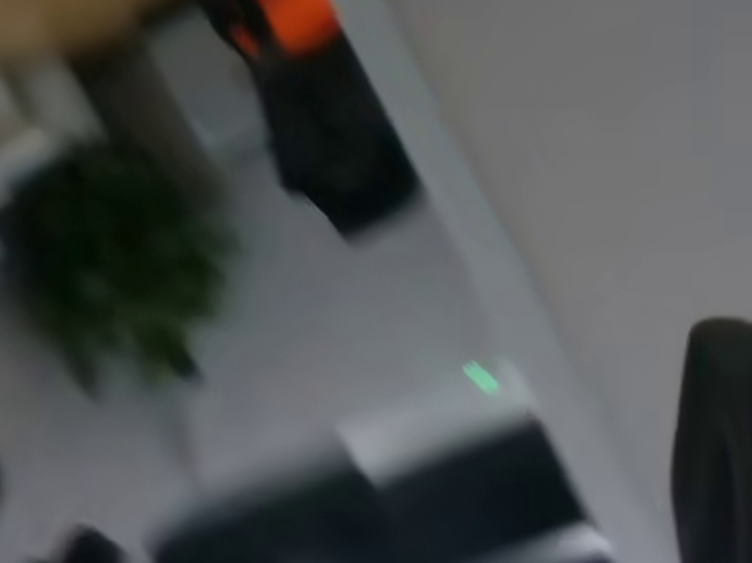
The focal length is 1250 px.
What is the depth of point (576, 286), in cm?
149.9
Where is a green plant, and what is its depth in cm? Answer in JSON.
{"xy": [116, 255], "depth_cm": 451.2}
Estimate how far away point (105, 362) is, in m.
4.764
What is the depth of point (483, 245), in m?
1.541
